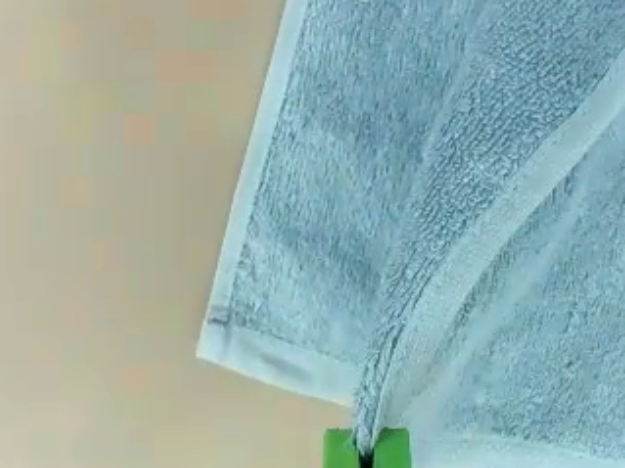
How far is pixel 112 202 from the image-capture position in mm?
240

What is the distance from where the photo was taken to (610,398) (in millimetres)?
238

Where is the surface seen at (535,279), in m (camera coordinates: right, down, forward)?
(0.074, 0.015, 0.228)

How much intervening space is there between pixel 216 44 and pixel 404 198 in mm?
78

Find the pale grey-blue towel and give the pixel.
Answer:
(531, 153)

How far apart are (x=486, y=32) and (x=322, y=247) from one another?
8.7 cm

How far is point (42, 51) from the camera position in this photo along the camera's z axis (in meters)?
0.227

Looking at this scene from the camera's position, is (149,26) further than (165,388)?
No

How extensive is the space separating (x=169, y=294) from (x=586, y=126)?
15.1cm

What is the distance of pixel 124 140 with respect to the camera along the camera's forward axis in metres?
0.233

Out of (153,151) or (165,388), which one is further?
(165,388)

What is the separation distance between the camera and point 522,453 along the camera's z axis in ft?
0.819

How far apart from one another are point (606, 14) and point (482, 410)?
0.143 meters

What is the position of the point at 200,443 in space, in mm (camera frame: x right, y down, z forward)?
(-44, 80, 264)

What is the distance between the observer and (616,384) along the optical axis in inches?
9.32

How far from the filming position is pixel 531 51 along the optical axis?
202 mm

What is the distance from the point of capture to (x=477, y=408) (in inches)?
9.66

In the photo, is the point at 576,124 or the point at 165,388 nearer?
the point at 576,124
